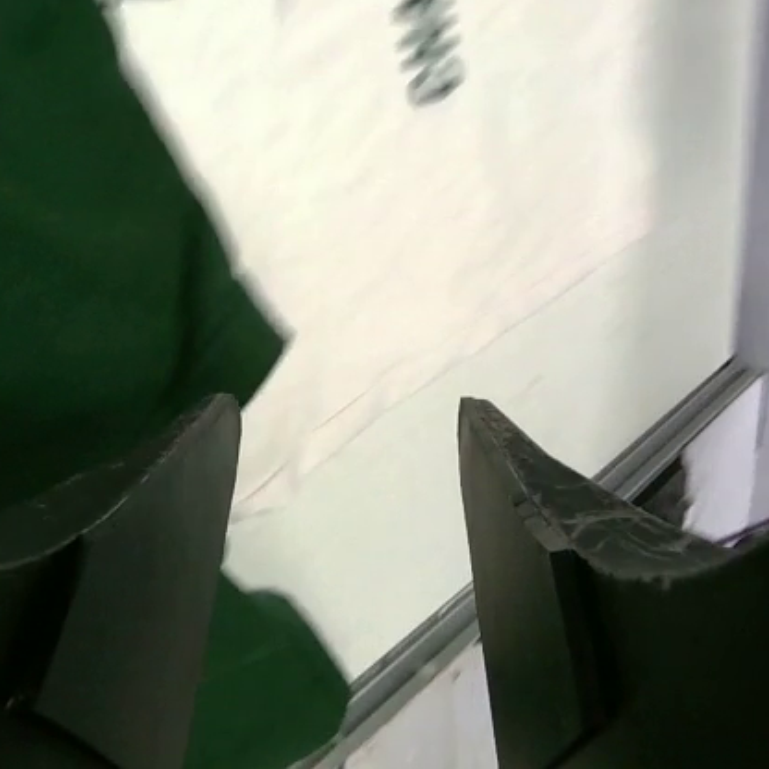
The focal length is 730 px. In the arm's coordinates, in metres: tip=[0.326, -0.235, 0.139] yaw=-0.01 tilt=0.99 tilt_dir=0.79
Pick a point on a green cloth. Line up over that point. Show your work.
Green cloth: at (19, 292)
Spot straight below the gripper: (83, 323)
Offset right in the picture ~ -0.018 m
Offset up in the picture ~ 0.013 m
Picture right, in the arm's axes = (cos(yaw), sin(yaw)) = (cos(-0.01), sin(-0.01)) = (1.000, -0.010)
Picture up, in the arm's axes = (-sin(yaw), cos(yaw)) = (0.010, 1.000)
Move = offset right * picture right + offset up * picture up = -0.018 * (1.000, -0.010) + 0.013 * (0.010, 1.000) = (-0.018, 0.013) m
Goal = tip + move = (0.326, -0.235) + (-0.018, 0.013) = (0.308, -0.222) m
Length of the move = sqrt((-0.018)**2 + 0.013**2) = 0.022 m
Lined up before moving (within 0.02 m)? 0.022 >= 0.02, so no
